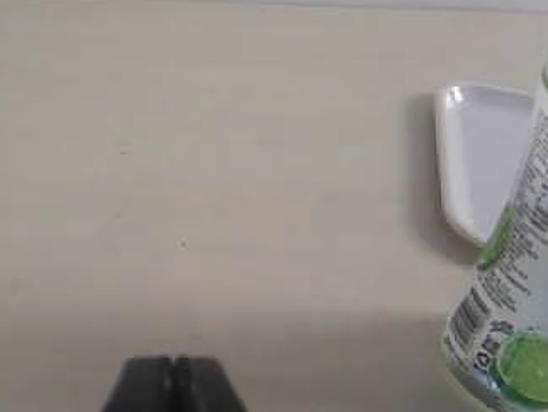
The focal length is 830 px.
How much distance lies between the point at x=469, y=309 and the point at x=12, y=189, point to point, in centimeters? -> 23.1
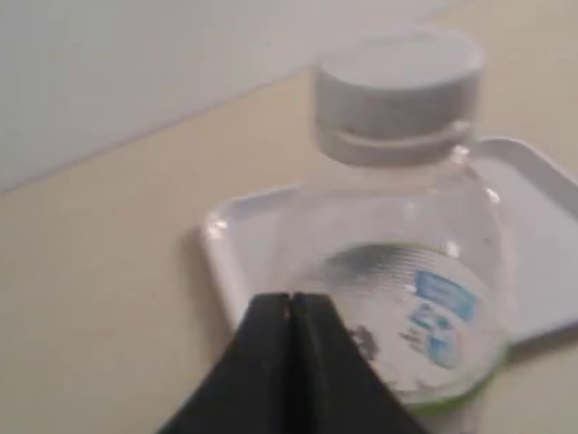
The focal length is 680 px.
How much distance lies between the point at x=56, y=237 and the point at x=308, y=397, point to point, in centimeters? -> 43.6
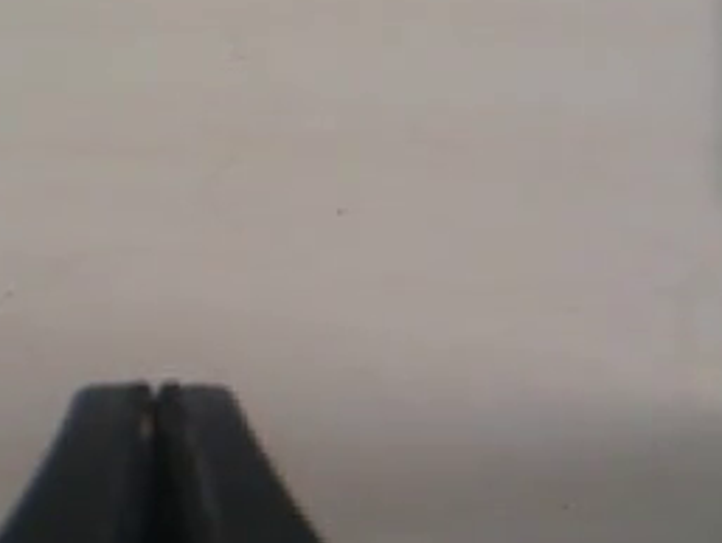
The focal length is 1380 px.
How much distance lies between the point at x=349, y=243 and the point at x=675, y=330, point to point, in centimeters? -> 9.3
